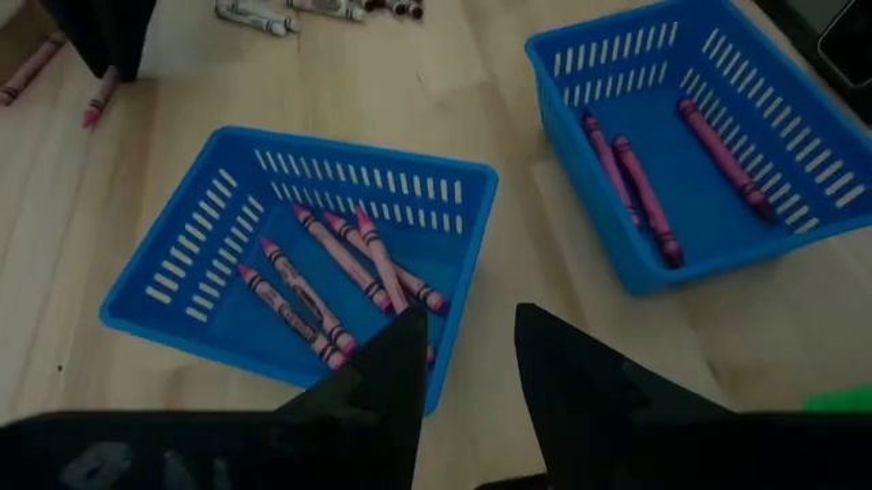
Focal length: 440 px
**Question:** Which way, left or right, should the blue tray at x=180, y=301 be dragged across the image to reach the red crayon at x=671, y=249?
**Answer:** Right

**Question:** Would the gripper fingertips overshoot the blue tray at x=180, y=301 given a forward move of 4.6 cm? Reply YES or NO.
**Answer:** NO

